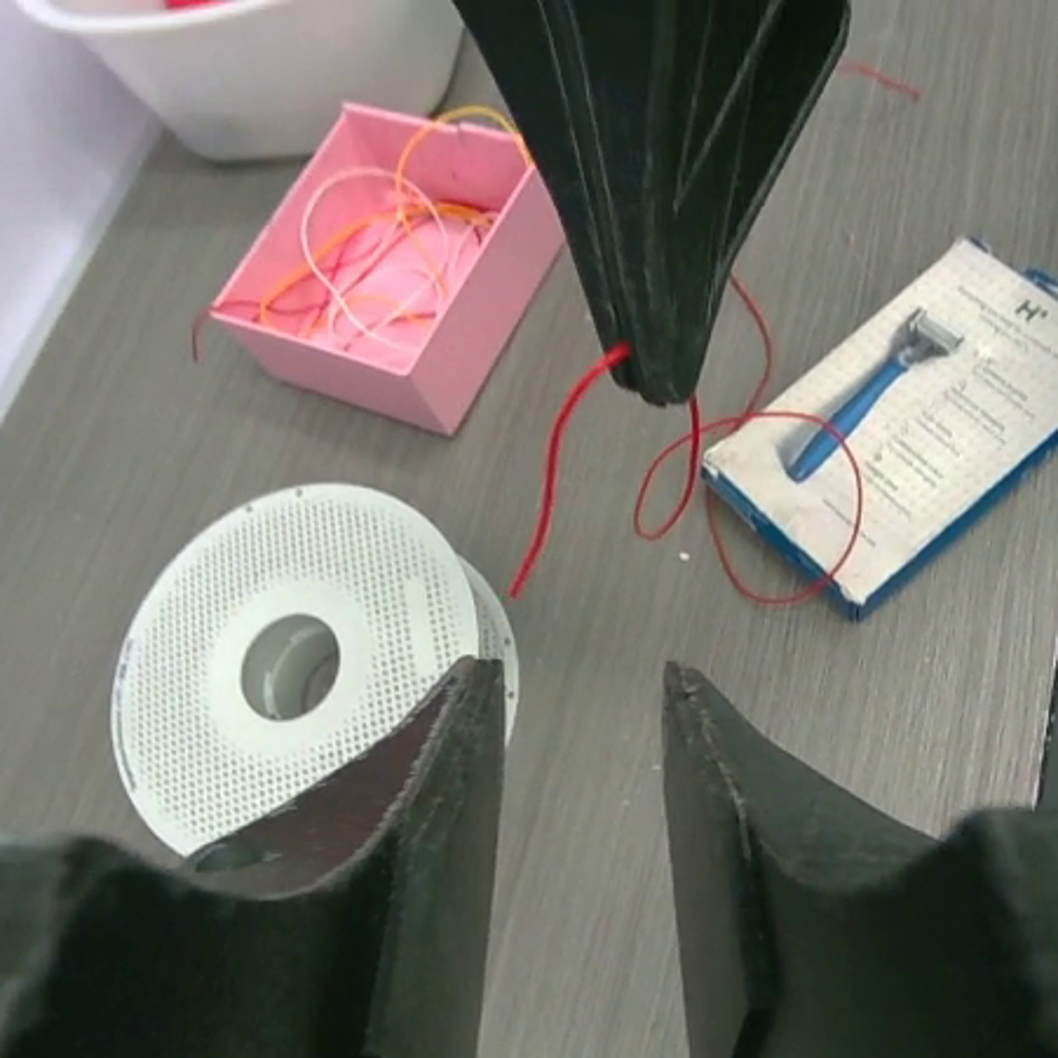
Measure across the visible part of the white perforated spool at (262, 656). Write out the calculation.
True size ≈ 19.7 cm
Edge pixels: (118, 765), (435, 527)
Apparent size = sqrt((435 - 118)^2 + (765 - 527)^2) = 396 px
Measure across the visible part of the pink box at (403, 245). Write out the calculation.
True size ≈ 18.6 cm
Edge pixels: (320, 393), (471, 125)
Apparent size = sqrt((471 - 320)^2 + (393 - 125)^2) = 308 px
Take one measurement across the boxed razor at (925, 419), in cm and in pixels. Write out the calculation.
True size ≈ 11.5 cm
Edge pixels: (852, 336), (996, 500)
Apparent size = sqrt((996 - 852)^2 + (500 - 336)^2) = 218 px
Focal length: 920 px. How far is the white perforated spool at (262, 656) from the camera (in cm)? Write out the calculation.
Depth = focal length * true size / apparent size = 920 * 19.7 / 396 = 45.8 cm
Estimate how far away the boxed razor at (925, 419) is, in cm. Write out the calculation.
Depth = focal length * true size / apparent size = 920 * 11.5 / 218 = 48.5 cm
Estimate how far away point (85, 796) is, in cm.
52.8
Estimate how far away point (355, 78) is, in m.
0.606
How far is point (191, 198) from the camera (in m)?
0.697
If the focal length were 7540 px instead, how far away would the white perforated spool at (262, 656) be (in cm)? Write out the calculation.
Depth = focal length * true size / apparent size = 7540 * 19.7 / 396 = 375.1 cm
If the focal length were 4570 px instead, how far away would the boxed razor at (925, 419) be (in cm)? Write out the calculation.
Depth = focal length * true size / apparent size = 4570 * 11.5 / 218 = 241.1 cm
